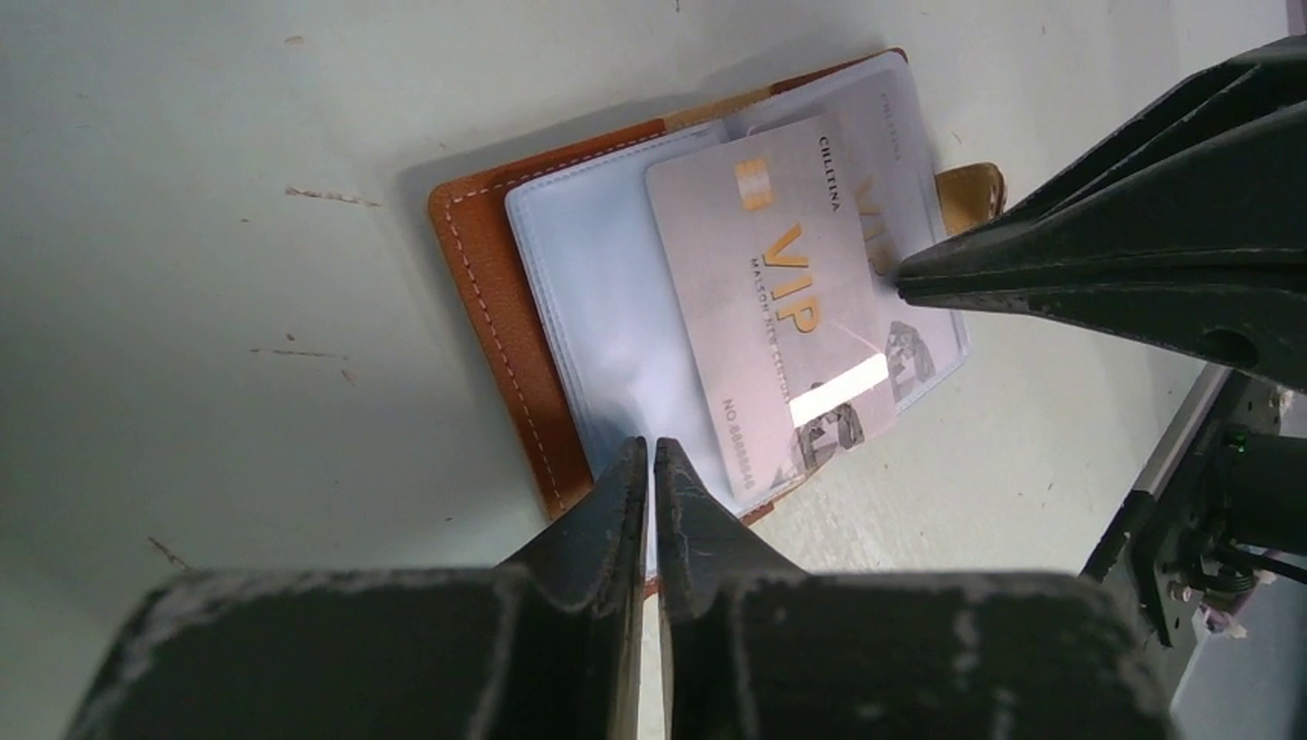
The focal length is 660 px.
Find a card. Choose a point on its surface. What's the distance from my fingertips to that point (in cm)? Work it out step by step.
Where the fingertips would meet: pixel (649, 451), depth ≈ 14.9 cm
Card: pixel (755, 199), depth ≈ 15.7 cm
Ahead = object depth − fingertip depth = 15.7 − 14.9 = 0.8 cm
Right of the fingertips ≈ 2.5 cm
Down from the fingertips ≈ -5.9 cm
Distance = √(ahead² + right² + down²) = √(0.8² + 2.5² + (-5.9)²) = 6.5 cm
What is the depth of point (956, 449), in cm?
23.8
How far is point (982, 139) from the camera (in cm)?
23.5
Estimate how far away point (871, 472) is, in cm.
21.2
